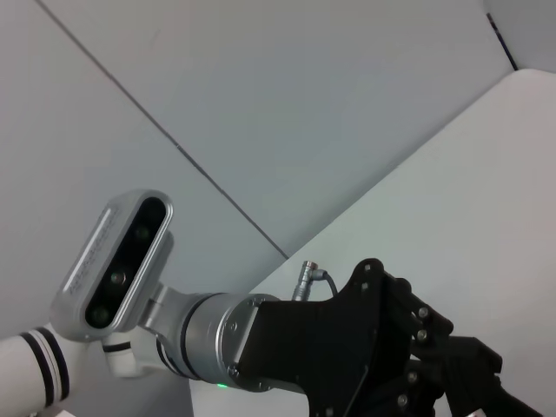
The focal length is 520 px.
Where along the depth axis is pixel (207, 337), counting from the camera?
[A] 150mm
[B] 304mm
B
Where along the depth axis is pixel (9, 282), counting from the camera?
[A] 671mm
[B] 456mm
A
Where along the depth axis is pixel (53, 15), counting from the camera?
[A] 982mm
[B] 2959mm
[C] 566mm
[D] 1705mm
C
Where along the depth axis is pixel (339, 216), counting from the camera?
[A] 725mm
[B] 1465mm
A
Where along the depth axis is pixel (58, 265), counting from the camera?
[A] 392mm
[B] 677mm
B
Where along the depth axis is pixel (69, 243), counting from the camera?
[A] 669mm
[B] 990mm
A
